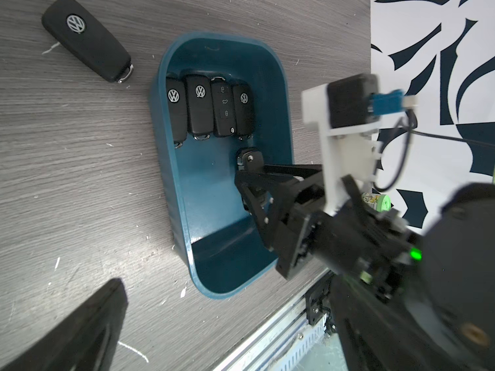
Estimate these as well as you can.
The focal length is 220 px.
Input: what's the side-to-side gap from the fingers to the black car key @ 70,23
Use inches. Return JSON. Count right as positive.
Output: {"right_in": -5.0}
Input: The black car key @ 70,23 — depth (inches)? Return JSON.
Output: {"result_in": 7.0}
